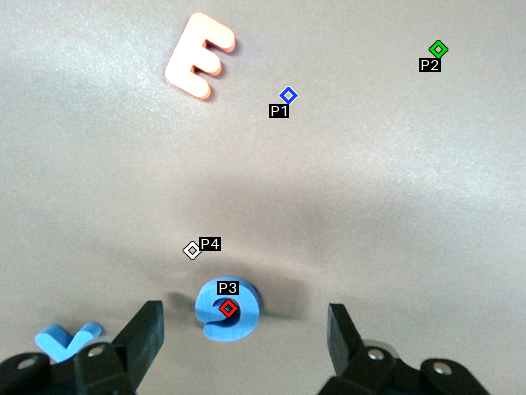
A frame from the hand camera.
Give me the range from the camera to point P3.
159 mm
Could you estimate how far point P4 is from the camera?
159 mm
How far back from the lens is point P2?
147 mm
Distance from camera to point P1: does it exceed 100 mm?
yep
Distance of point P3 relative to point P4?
34 mm
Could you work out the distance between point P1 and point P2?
73 mm
